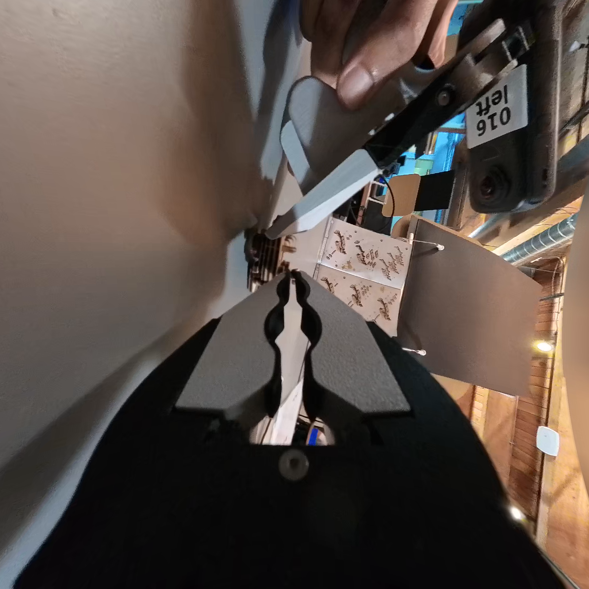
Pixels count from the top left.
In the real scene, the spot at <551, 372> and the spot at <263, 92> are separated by 425.2 centimeters, point to point.
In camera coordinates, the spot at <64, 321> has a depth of 6.6 centimeters.
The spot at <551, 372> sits 291.4 centimeters from the camera.
